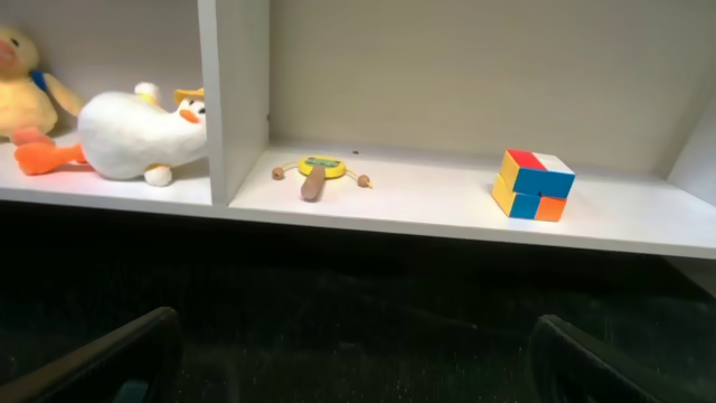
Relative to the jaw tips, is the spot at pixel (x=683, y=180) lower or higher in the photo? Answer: higher
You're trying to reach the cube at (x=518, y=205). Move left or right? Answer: right
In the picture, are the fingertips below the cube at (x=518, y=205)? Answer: yes
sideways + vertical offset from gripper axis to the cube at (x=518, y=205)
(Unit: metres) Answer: right 0.149 and down 0.091
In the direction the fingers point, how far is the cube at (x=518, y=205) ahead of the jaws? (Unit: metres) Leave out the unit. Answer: 0.235
